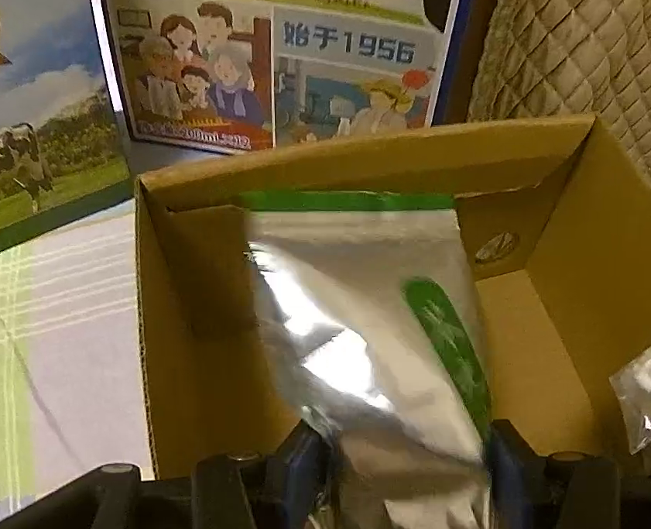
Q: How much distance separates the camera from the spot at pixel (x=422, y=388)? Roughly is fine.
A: 13 cm
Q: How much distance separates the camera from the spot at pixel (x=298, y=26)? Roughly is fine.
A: 31 cm
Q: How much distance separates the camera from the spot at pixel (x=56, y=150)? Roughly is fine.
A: 32 cm
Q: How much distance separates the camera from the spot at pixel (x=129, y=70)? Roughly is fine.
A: 37 cm
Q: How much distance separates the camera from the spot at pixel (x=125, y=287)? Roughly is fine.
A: 34 cm
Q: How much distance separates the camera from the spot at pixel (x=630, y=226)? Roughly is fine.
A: 24 cm
